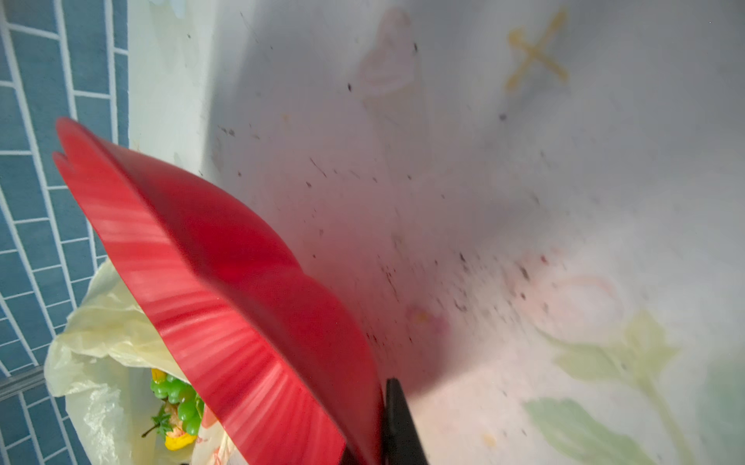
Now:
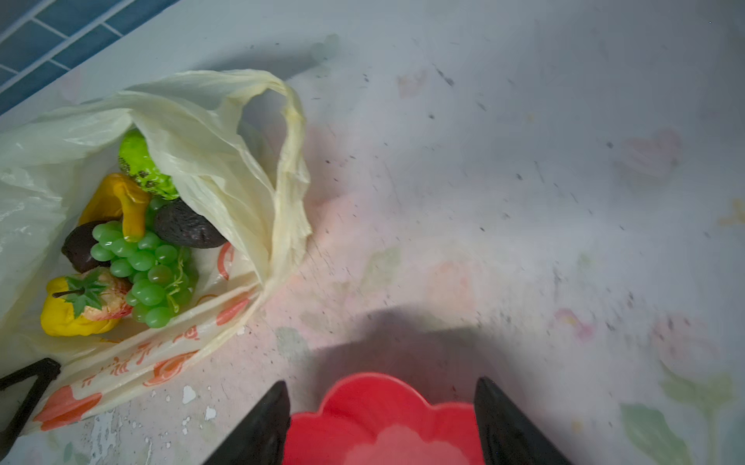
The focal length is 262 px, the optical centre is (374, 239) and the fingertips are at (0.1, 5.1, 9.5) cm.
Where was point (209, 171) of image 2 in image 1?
[117, 340]
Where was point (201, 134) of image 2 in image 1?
[109, 315]
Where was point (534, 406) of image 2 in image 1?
[440, 426]
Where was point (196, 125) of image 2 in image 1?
[102, 312]
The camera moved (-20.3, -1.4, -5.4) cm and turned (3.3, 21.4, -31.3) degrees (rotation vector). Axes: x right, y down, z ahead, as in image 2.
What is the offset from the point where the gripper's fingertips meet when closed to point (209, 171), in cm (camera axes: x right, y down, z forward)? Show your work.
Same point in image 1: (117, 340)
Lens distortion: small
Without the rotation = (117, 340) rotated by (-3.3, -21.4, 31.3) degrees = (-261, 132)
Shift in x = -261 − 209 = -470 px
Pixels from centre = -261 − 374 = -635 px
Depth = (focal length × move right − pixels from centre × move ahead) ÷ shift = (262 × (-20.3) − (-635) × (-5.4)) ÷ (-470) = (-5318.6 − 3429) ÷ (-470) = -8747.6 ÷ (-470) = 18.6 cm
Right of the camera ≈ -11.8 cm
Down from the camera ≈ -4.6 cm
Offset = (right, down, depth) − fingertips = (-11.8, -4.6, 18.6) − (0.1, 5.1, 9.5) = (-11.9, -9.7, 9.1) cm
Would closing now pinch that exact spot? no
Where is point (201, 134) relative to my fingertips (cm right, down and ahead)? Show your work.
Same point in image 1: (109, 315)
Lens distortion: small
Without the rotation = (109, 315) rotated by (-3.3, -21.4, 31.3) degrees = (-245, 87)
Shift in x = -245 − 201 = -446 px
Pixels from centre = -245 − 374 = -619 px
Depth = (focal length × move right − pixels from centre × move ahead) ÷ shift = (262 × (-20.3) − (-619) × (-5.4)) ÷ (-446) = (-5318.6 − 3342.6) ÷ (-446) = -8661.2 ÷ (-446) = 19.4 cm
Right of the camera ≈ -12.9 cm
Down from the camera ≈ -7.3 cm
Offset = (right, down, depth) − fingertips = (-12.9, -7.3, 19.4) − (0.1, 5.1, 9.5) = (-13.0, -12.4, 9.9) cm
Would closing now pinch that exact spot? no
